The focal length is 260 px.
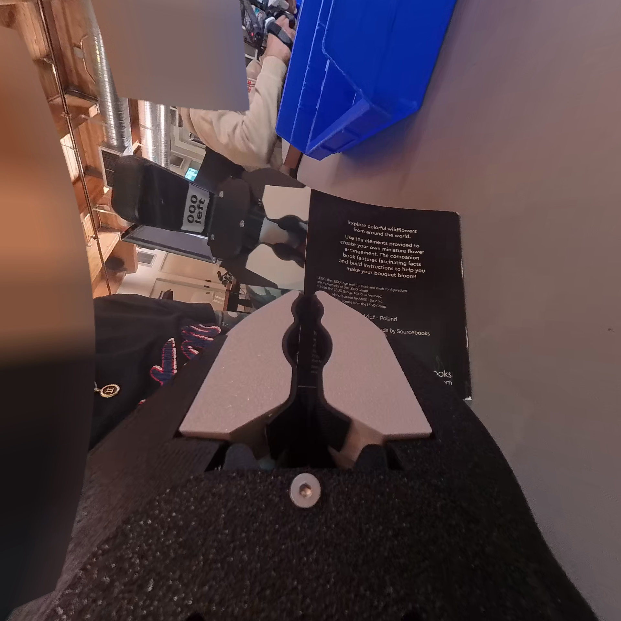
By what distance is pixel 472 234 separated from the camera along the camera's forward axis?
0.542 feet

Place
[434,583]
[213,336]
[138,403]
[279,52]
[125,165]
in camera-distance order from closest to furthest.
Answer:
[434,583]
[125,165]
[138,403]
[213,336]
[279,52]

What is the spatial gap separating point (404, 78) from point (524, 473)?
0.950 feet

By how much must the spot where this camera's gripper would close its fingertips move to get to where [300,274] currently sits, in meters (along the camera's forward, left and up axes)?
(0.058, 0.006, 0.020)

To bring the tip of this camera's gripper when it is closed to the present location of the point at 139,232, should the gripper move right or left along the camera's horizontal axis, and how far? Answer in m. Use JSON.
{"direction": "left", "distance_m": 0.615}

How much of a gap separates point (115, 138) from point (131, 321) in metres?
5.373

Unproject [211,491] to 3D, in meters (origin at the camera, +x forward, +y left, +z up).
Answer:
(0.050, 0.019, -0.035)

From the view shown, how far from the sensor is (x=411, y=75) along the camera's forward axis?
22.1cm

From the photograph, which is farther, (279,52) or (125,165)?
(279,52)

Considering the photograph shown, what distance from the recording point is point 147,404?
70 millimetres

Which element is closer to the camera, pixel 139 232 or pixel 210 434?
pixel 210 434

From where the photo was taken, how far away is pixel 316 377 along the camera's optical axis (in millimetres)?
133

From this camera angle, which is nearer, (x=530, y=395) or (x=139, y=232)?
(x=530, y=395)

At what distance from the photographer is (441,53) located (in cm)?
22.3

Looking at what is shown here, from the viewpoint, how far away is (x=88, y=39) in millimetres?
3337

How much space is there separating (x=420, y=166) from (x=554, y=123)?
100 millimetres

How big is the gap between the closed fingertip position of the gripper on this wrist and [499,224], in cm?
11.8

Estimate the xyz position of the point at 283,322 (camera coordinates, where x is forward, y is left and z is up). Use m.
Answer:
(0.103, 0.011, -0.005)

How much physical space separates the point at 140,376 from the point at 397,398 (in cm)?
32.0

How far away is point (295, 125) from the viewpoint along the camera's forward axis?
1.242 ft

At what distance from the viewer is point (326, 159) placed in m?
0.467

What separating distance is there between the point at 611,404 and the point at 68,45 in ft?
19.594

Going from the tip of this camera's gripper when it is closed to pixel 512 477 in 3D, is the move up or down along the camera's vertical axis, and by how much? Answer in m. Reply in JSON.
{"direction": "down", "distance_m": 0.044}

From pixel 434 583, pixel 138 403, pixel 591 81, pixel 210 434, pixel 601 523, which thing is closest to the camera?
pixel 434 583

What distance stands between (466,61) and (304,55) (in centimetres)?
25.7

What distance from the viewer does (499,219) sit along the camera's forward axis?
0.493 feet

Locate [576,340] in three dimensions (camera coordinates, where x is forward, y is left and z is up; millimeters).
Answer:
(110, -112, -12)
